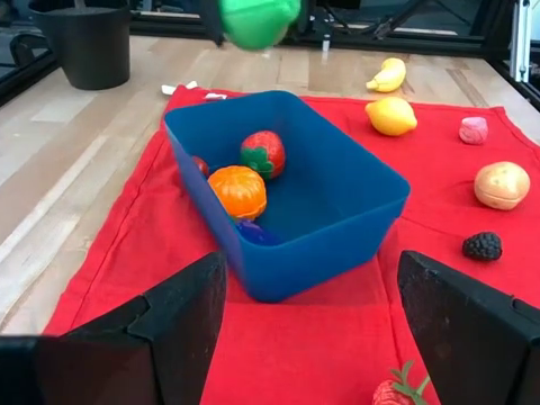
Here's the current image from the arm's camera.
**Question:** Tell me the distance between the camera and the surface at 369,222. Answer in a sentence.
**Answer:** The camera sees the surface at 369,222 at a depth of 224 mm.

**Question:** Check whether the distance from the camera to the surface at 419,316 exceeds 200 mm. True or false?
**Answer:** False.

**Question:** Say whether the surface at 339,250 is located less than 100 mm from the camera that shot this. True or false?
**Answer:** False.

**Question:** Who's closer to the camera, the surface at 102,19 or the surface at 449,357? Answer in a sentence.
**Answer:** Looking at the surface at 102,19 and the surface at 449,357, the camera sits closer to the surface at 449,357.

**Question:** The surface at 50,258 and the surface at 44,120: which of them is farther from the lens? Answer in a sentence.
**Answer:** For the surface at 50,258 versus the surface at 44,120, the deeper object is the surface at 44,120.

